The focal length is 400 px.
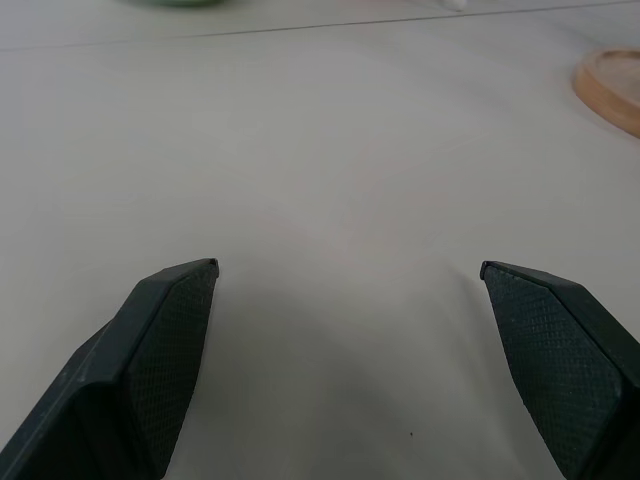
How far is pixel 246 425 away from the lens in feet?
0.279

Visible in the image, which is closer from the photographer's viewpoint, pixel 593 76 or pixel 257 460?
pixel 257 460

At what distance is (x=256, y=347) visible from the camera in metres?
0.097

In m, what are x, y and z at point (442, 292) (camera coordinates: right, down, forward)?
(0.036, 0.015, 0.116)

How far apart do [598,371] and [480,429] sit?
0.041 metres

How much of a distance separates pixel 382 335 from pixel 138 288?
6.1 centimetres

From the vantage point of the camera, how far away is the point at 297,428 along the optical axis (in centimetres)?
8.7

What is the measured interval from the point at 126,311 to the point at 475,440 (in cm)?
8.0

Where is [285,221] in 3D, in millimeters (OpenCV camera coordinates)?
(-10, -7, 125)

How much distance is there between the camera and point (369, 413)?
0.300 ft

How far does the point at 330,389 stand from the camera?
0.308 feet

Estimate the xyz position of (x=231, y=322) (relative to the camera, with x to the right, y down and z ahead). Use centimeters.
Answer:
(-2.2, 2.0, 10.1)

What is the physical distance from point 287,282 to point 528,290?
6.0cm

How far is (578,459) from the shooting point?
63 millimetres

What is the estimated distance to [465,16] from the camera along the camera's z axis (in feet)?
0.960

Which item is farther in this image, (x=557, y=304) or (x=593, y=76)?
(x=593, y=76)

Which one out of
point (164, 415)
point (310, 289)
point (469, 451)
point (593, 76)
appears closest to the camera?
point (164, 415)

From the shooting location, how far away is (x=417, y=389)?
9.7 centimetres

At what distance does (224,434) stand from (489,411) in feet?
0.204

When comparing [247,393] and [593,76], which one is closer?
[247,393]

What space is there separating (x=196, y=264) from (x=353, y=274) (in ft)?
0.149

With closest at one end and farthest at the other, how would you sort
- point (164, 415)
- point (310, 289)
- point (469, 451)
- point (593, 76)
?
1. point (164, 415)
2. point (469, 451)
3. point (310, 289)
4. point (593, 76)

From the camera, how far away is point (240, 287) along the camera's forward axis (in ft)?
0.353
